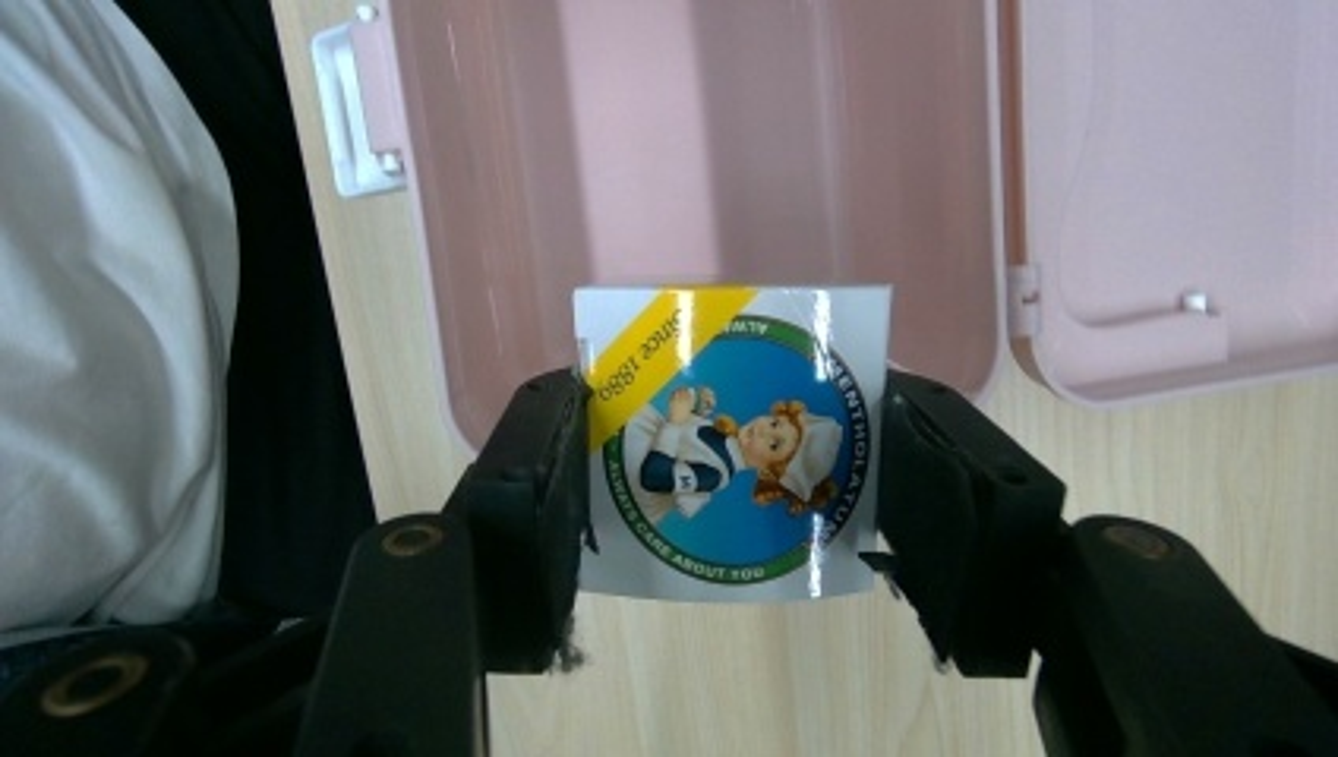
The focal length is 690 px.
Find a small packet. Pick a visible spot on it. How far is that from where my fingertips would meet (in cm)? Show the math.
Where the fingertips would meet: at (722, 417), depth ≈ 11.2 cm
Small packet: at (736, 370), depth ≈ 9.4 cm
Forward = object depth - fingertip depth = 9.4 - 11.2 = -1.8 cm
Right of the fingertips ≈ 0.1 cm
Down from the fingertips ≈ -0.8 cm
Total distance = sqrt(forward^2 + right^2 + down^2) = sqrt((-1.8)^2 + 0.1^2 + (-0.8)^2) = 2.0 cm
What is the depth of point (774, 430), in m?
0.095
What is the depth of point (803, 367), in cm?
9.4
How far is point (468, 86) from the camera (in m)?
0.282
